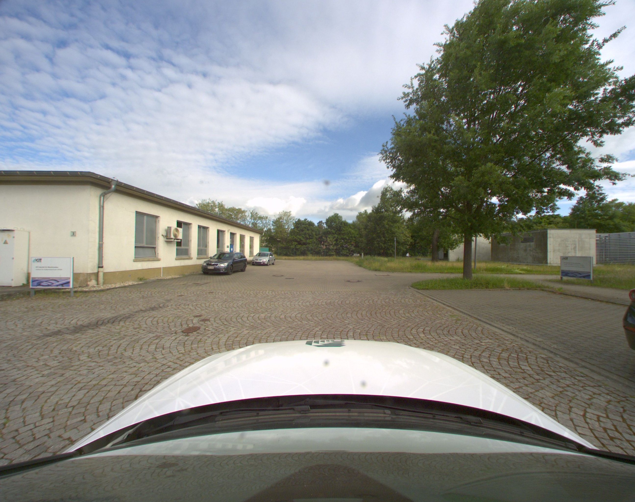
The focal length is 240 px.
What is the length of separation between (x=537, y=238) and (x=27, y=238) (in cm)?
3919

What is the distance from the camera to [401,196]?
12.6 metres

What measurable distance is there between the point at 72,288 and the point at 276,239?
55038 mm

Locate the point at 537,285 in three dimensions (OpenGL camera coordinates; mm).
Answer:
(8264, -1355, -9091)

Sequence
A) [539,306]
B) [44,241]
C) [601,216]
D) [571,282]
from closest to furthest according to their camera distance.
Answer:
[539,306], [44,241], [571,282], [601,216]

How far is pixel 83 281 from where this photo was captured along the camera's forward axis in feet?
29.6

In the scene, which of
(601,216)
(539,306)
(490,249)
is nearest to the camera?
(539,306)

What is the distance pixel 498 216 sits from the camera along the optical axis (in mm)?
11573

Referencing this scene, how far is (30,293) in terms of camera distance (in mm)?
7753

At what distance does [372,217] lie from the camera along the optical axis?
44299 mm

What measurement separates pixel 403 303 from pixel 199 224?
1511cm

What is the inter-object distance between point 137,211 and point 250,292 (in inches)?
297

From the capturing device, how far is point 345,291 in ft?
29.6

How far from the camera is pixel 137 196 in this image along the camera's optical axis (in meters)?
11.3

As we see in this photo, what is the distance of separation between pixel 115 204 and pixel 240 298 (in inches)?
296

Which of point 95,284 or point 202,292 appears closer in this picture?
point 202,292

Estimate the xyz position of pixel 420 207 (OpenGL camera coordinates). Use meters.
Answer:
(4.28, 1.83, -10.35)

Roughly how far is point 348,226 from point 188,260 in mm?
47291

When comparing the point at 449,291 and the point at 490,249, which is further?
the point at 490,249

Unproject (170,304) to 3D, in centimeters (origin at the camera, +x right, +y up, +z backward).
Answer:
(-423, -152, -665)

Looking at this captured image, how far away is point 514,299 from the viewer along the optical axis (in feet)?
23.7

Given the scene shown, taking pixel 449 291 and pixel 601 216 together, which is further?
pixel 601 216

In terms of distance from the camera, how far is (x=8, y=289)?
8.14 meters
